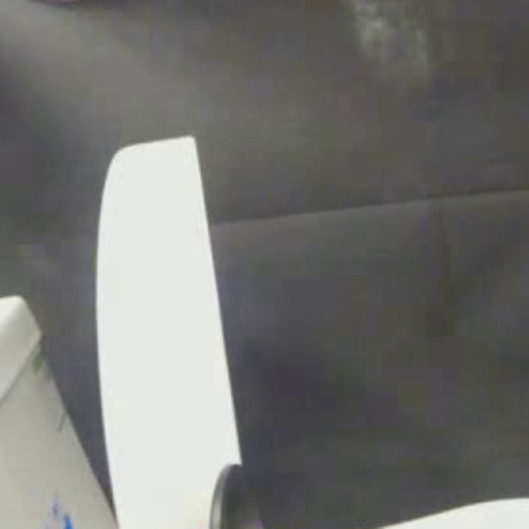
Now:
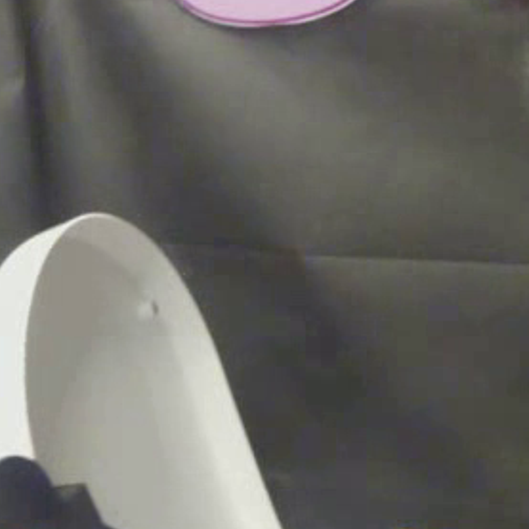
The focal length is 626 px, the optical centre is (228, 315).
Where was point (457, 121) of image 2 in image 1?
[316, 65]
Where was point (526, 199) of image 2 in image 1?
[401, 136]
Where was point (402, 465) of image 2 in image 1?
[330, 430]
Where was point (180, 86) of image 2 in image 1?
[16, 69]
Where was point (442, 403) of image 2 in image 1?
[357, 359]
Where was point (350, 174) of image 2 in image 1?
[213, 136]
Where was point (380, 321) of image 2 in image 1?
[275, 285]
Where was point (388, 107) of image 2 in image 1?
[242, 61]
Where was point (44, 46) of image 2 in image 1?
out of view
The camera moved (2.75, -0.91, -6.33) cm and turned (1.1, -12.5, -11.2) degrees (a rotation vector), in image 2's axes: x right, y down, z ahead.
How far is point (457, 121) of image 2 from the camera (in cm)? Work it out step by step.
In image 1: (316, 65)
Lens distortion: too large to triangulate
Estimated depth ≈ 70.1 cm
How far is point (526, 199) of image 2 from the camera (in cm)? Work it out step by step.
In image 1: (401, 136)
Lens distortion: too large to triangulate
Estimated depth ≈ 70.3 cm
